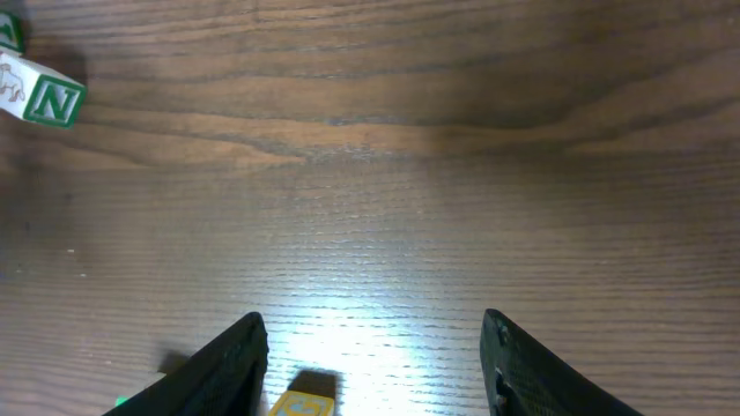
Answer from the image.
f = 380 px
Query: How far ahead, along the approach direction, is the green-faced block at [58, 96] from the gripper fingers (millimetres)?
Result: 160
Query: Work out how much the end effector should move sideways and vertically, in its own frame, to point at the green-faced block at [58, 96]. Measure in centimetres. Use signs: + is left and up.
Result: (+18.8, +3.8)
